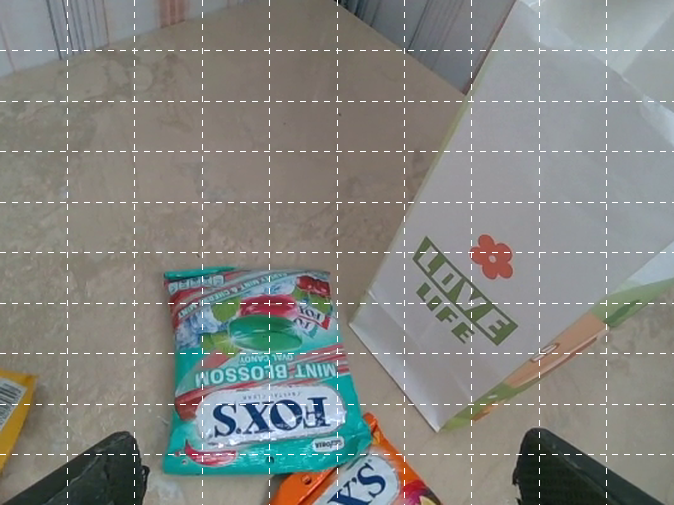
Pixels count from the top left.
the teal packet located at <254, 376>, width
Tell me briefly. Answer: Approximately 120 mm.
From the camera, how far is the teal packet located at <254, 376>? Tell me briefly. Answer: Estimated at 326 mm.
